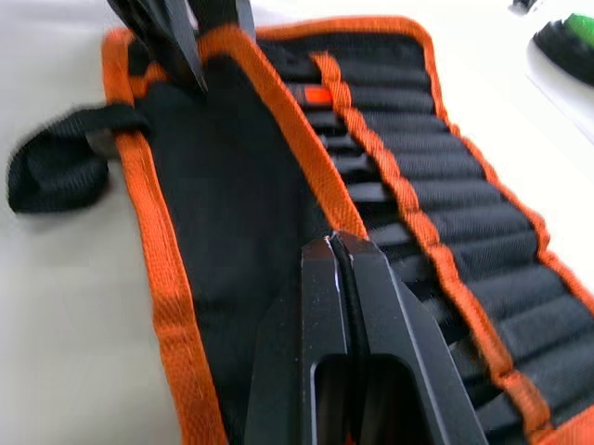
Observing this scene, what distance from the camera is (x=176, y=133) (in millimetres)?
132

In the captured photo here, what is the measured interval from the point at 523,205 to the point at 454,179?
32 millimetres

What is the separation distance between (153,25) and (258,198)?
0.237 ft

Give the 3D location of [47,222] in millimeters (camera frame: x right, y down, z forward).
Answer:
(-71, 1, 103)

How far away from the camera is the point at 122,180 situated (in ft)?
0.38

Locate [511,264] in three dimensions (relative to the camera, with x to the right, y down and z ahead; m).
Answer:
(0.081, 0.017, 0.137)

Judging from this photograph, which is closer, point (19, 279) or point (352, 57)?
point (19, 279)

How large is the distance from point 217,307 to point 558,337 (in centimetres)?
11.0

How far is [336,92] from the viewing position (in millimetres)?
159

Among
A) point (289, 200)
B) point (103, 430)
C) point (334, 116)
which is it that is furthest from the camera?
point (334, 116)

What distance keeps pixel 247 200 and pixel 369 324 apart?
0.07 m

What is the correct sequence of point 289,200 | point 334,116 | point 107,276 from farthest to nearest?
point 334,116 > point 289,200 > point 107,276

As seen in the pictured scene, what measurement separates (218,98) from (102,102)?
4.1cm

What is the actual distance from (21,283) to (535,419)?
0.14m

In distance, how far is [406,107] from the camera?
0.587ft

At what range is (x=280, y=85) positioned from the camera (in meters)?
0.14

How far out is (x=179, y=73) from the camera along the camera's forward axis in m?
0.14

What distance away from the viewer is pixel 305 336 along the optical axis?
0.189 ft

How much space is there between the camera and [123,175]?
0.387ft

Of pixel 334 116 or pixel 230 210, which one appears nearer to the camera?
pixel 230 210

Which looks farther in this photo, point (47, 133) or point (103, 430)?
point (47, 133)

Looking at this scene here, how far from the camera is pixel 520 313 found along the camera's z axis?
0.400 feet

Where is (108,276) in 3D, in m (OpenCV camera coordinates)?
(-0.051, 0.015, 0.098)
